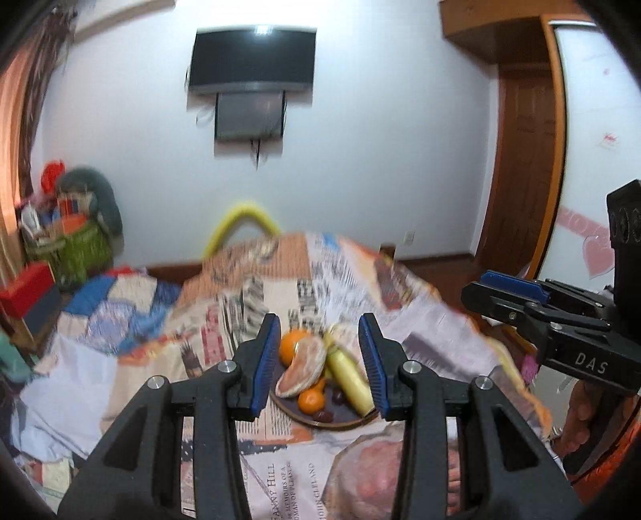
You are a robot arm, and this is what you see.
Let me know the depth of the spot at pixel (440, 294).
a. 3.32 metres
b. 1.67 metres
b
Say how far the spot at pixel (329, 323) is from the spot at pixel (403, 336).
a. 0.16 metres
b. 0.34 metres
a
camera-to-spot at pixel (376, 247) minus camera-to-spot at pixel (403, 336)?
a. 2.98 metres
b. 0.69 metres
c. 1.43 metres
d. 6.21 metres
c
